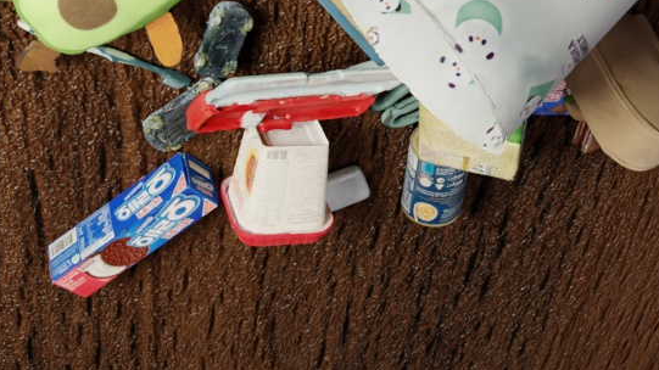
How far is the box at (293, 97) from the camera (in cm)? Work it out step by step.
Edges: (186, 110), (400, 84)
Physical size ≈ 22.1 cm
Size in the image = √((400 − 186)² + (110 − 84)²) = 216 px
Focal length ≈ 1120 px
Distance = focal length × physical size / size in the image = 1120 × 22.1 / 216 = 114.6 cm
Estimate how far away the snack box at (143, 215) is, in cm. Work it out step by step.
Edges: (52, 282), (210, 171)
Physical size ≈ 21.8 cm
Size in the image = √((210 − 52)² + (282 − 171)²) = 193 px
Distance = focal length × physical size / size in the image = 1120 × 21.8 / 193 = 126.5 cm
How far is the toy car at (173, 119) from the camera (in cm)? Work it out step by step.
Edges: (144, 137), (219, 82)
Physical size ≈ 9.9 cm
Size in the image = √((219 − 144)² + (137 − 82)²) = 93 px
Distance = focal length × physical size / size in the image = 1120 × 9.9 / 93 = 119.2 cm
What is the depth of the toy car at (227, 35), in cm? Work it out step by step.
Edges: (238, 2), (211, 78)
Physical size ≈ 8.2 cm
Size in the image = √((238 − 211)² + (78 − 2)²) = 81 px
Distance = focal length × physical size / size in the image = 1120 × 8.2 / 81 = 113.4 cm
